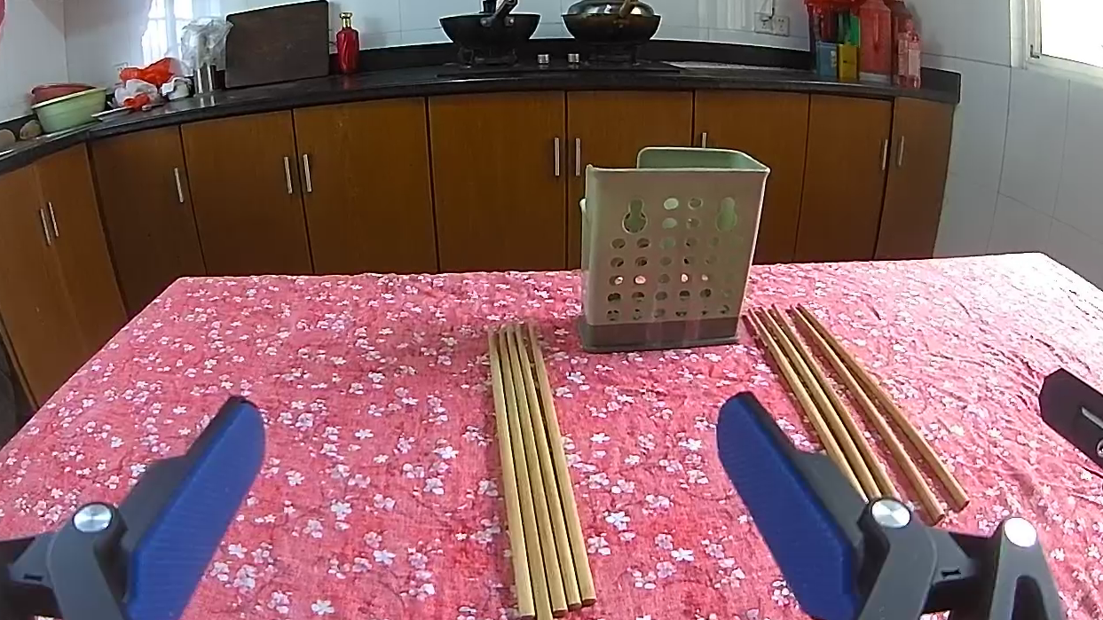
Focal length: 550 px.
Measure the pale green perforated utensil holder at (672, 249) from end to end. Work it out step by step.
Real size ≈ 15.6 cm
Edges: (673, 348), (676, 146)
Size in the image = √((676 - 673)² + (348 - 146)²) = 202 px
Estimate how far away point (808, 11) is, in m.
1.805
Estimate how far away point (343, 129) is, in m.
1.432
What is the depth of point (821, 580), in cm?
6.1
